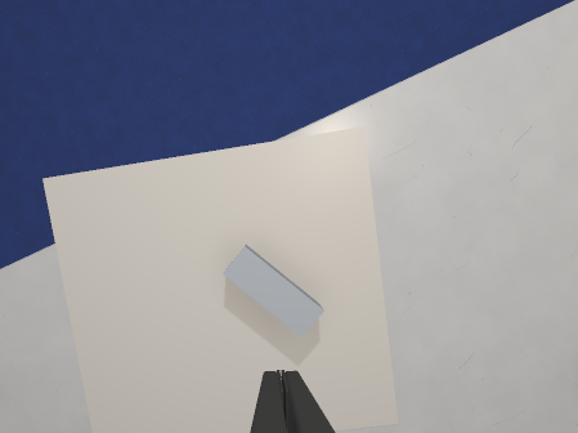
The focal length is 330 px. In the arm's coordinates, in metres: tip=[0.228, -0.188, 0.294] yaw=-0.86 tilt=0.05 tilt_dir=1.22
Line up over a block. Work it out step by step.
Block: pixel (273, 290)
Going straight down, the gripper lands at: (266, 282)
Offset right in the picture ~ 0.008 m
Offset up in the picture ~ -0.009 m
Picture right, in the arm's axes = (cos(yaw), sin(yaw)) = (cos(-0.86), sin(-0.86)) = (0.652, -0.758)
Picture up, in the arm's axes = (-sin(yaw), cos(yaw)) = (0.758, 0.652)
Move = offset right * picture right + offset up * picture up = 0.008 * (0.652, -0.758) + (-0.009) * (0.758, 0.652) = (-0.002, -0.012) m
New position = tip + move = (0.228, -0.188) + (-0.002, -0.012) = (0.226, -0.200) m
Distance to move = sqrt((-0.002)**2 + (-0.012)**2) = 0.012 m
Lined up already (within 0.02 m)? 0.012 < 0.02, so yes
